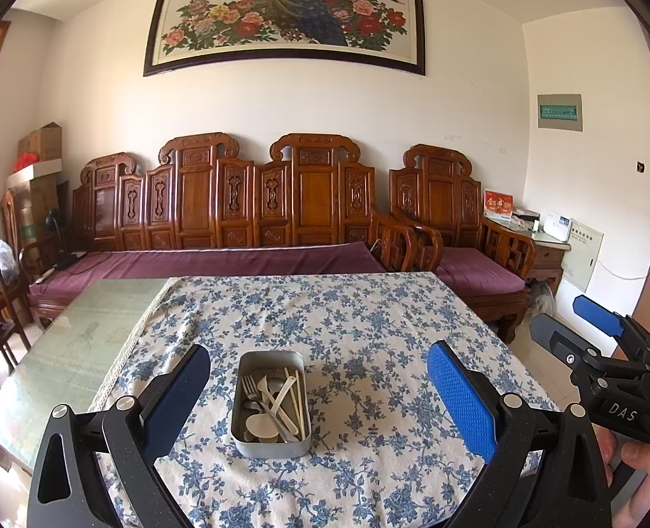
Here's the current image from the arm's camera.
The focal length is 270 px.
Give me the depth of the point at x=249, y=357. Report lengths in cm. Around 49 cm
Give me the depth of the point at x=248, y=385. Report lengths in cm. Around 46 cm
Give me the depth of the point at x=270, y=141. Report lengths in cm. Around 144 cm
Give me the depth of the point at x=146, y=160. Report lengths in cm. Around 135 cm
